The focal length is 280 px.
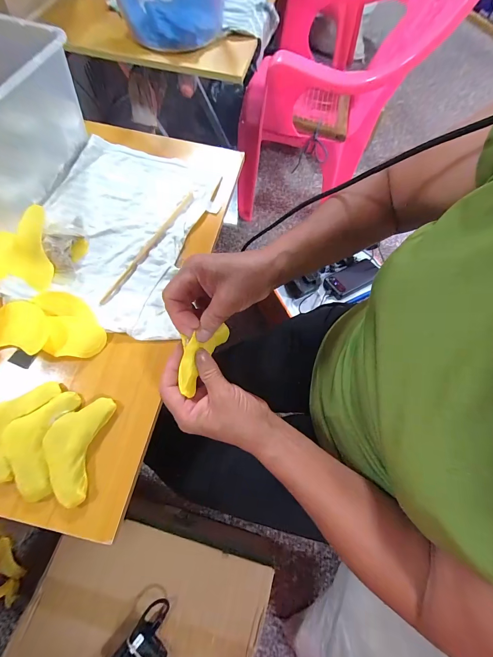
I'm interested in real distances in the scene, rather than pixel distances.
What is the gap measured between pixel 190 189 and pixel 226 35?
14.17 inches

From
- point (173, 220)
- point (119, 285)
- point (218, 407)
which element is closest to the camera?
point (218, 407)

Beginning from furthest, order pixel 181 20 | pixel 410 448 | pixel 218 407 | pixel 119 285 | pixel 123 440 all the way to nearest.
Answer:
pixel 181 20
pixel 119 285
pixel 123 440
pixel 218 407
pixel 410 448

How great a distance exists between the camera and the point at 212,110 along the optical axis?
102.4 cm

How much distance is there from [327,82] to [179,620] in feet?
3.689

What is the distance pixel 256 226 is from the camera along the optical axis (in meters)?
1.078

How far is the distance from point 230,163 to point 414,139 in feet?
4.220

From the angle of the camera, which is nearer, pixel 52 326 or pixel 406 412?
pixel 406 412

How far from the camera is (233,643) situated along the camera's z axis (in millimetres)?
506

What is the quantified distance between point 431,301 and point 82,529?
1.297 ft

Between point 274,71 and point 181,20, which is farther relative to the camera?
point 274,71

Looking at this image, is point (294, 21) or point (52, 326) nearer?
point (52, 326)

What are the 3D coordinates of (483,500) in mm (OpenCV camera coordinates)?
(128, 93, 151)

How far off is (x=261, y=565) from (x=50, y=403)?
509 mm

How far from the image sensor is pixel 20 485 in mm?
292

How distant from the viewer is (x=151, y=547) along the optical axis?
0.547 meters

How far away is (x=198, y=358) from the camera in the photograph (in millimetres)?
284

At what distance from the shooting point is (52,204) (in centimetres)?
44.3

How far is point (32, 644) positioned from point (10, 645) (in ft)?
0.117

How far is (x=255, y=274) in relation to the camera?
25.7 centimetres

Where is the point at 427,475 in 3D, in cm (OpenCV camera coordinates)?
(11.6, 9.5, 18.0)

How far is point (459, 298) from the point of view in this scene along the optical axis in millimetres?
192

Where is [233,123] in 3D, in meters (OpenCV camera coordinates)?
(-0.049, -0.801, 1.094)
